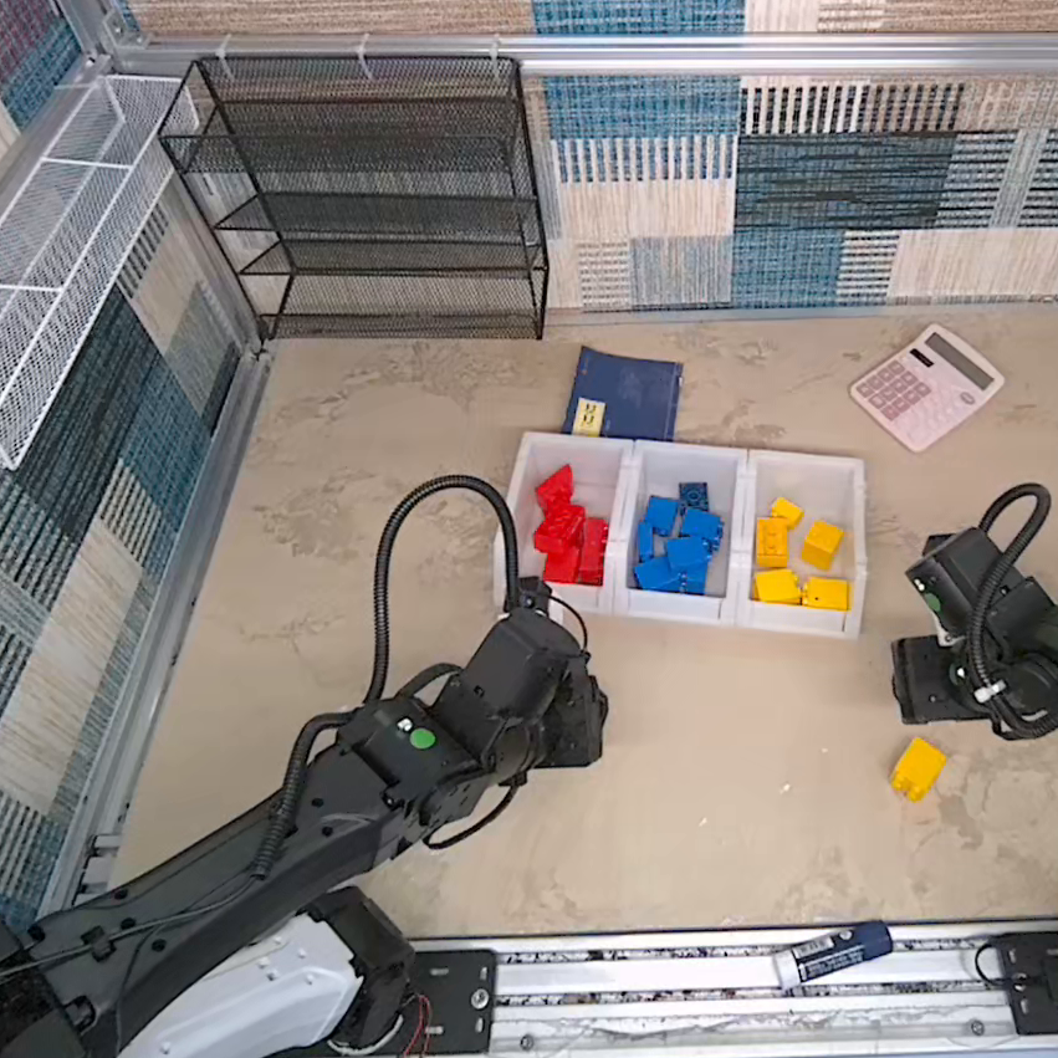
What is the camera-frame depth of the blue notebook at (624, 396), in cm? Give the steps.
Edges: (570, 387), (678, 406)
Real size ≈ 13.0 cm
Size in the image = √((678 − 570)² + (406 − 387)²) = 110 px
Focal length ≈ 940 px
Depth = focal length × real size ÷ size in the image = 940 × 13.0 ÷ 110 = 111.1 cm
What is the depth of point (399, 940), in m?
0.674
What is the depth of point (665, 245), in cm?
118.4
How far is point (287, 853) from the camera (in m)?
0.505
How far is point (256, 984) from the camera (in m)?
0.573
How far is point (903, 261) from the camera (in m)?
1.214
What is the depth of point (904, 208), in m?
1.157
